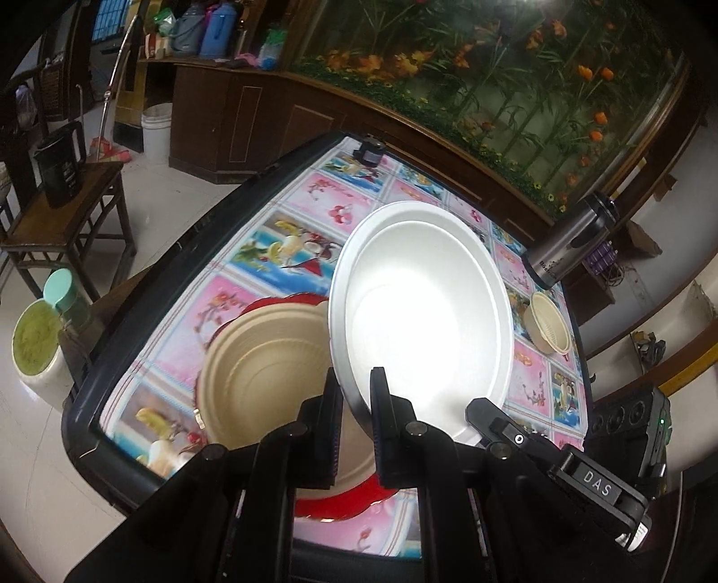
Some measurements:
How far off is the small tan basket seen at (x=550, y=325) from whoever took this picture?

19.5 inches

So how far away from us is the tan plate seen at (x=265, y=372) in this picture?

7.4 inches

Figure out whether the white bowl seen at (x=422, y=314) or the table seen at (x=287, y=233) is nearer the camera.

The white bowl

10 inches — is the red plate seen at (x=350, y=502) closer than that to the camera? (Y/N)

Y

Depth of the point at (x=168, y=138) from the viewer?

46.2 inches

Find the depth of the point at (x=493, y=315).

7.3 inches

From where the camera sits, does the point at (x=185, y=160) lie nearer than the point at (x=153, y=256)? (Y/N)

N

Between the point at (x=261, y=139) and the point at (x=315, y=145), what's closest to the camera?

The point at (x=315, y=145)

